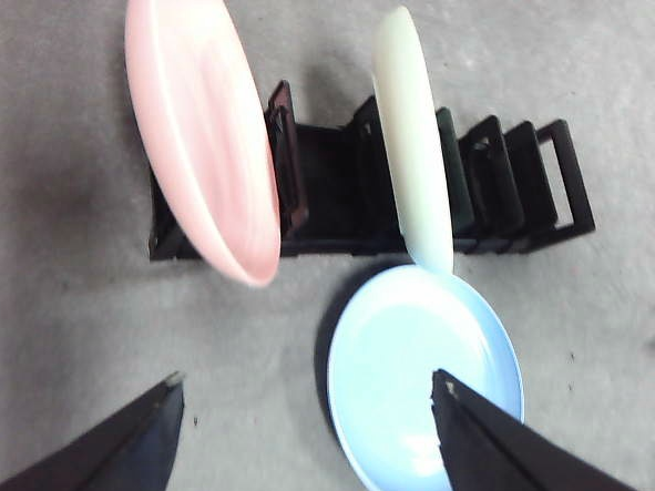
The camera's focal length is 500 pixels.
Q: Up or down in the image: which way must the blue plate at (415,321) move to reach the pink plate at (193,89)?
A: Up
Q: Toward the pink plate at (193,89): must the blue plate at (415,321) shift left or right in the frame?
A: Left
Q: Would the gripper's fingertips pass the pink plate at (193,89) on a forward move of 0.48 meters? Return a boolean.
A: True
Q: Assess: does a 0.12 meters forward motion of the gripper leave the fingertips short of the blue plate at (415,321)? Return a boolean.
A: True
